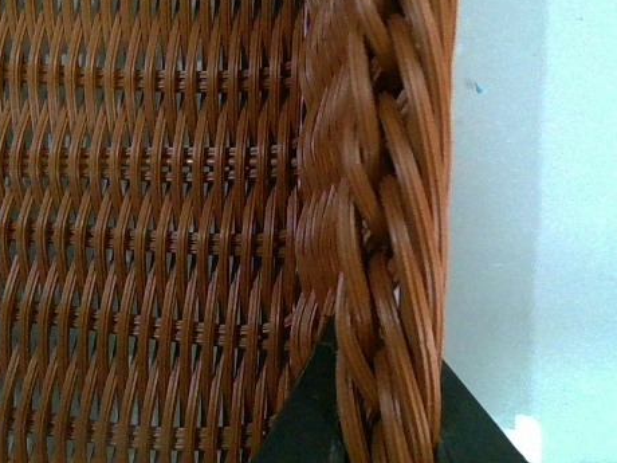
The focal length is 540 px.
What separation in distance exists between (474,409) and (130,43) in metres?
0.132

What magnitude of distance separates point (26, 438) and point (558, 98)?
0.174 m

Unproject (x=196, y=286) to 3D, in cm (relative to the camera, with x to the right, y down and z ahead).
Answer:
(-3.0, 1.5, 14.4)

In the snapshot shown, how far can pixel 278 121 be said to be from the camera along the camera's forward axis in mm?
145

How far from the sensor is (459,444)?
65 mm

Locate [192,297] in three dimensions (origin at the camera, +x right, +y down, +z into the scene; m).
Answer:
(-0.031, 0.017, 0.143)

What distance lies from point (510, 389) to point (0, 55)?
0.172 m

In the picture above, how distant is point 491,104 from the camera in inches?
5.83

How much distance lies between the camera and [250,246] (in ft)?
0.466

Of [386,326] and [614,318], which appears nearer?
[386,326]

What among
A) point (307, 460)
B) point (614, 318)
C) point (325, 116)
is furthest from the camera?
point (614, 318)

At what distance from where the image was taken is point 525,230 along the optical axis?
0.146 metres

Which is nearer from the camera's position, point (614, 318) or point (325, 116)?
point (325, 116)

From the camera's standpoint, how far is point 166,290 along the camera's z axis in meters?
0.145

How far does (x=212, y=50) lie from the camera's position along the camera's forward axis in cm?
14.7

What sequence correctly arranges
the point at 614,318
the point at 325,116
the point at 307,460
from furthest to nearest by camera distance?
the point at 614,318 → the point at 325,116 → the point at 307,460

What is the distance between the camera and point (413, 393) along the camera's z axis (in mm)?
68

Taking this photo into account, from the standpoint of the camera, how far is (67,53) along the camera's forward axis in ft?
0.500

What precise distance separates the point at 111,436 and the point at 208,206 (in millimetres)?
66

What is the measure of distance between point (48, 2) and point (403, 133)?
0.421ft

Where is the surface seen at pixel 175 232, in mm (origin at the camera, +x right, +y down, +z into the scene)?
(-36, 0, 145)

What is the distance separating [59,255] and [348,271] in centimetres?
10.5

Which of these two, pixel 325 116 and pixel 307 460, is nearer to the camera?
pixel 307 460
